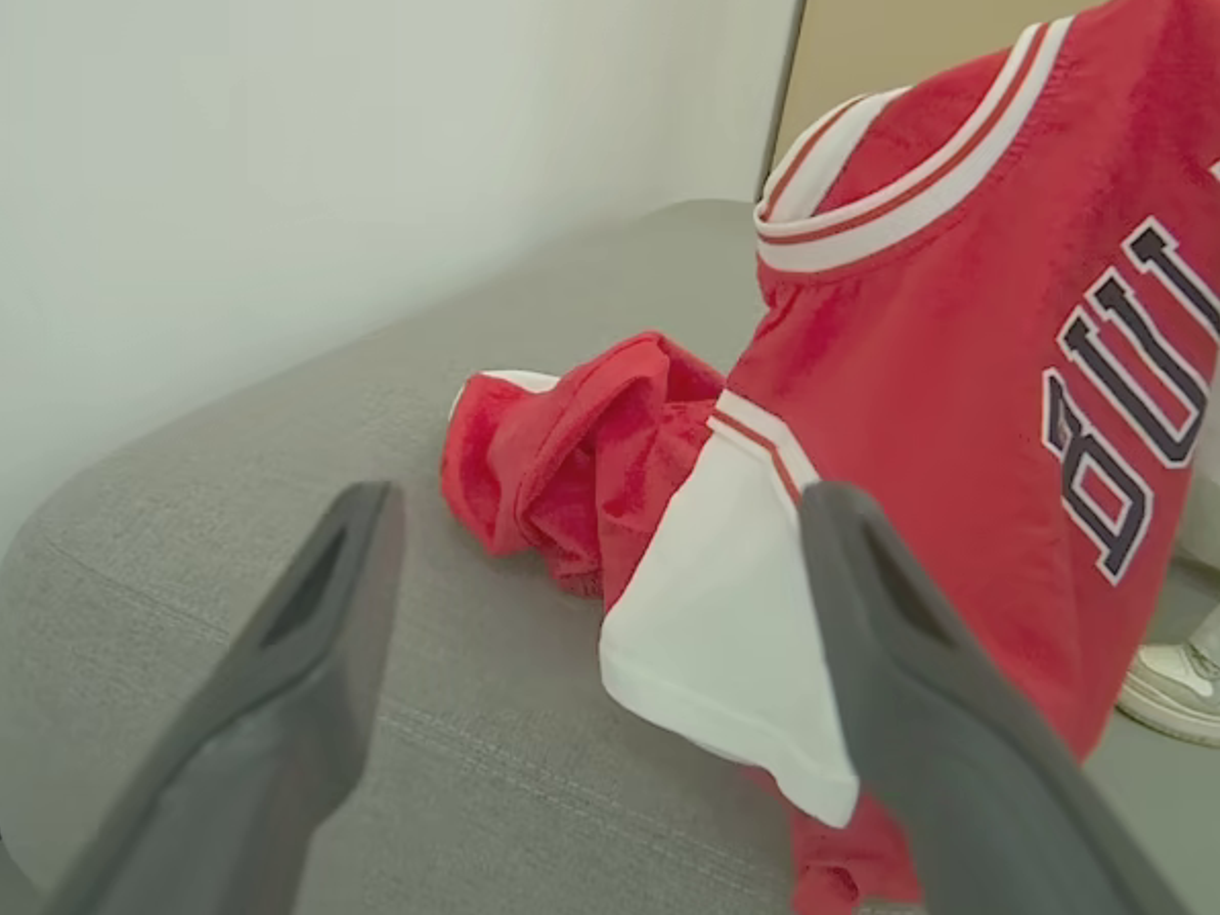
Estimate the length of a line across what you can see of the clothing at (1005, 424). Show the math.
True size ≈ 17.8 cm
Edge pixels: (784, 160), (1153, 601)
Apparent size = √((1153 - 784)² + (601 - 160)²) = 575 px
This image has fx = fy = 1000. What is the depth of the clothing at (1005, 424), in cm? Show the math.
Depth = focal length · true size / apparent size = 1000 · 17.8 / 575 = 31.0 cm
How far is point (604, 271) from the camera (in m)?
0.940
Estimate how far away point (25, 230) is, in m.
0.567
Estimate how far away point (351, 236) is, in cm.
83.8
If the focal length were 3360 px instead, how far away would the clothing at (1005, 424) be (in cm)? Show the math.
Depth = focal length · true size / apparent size = 3360 · 17.8 / 575 = 104.0 cm
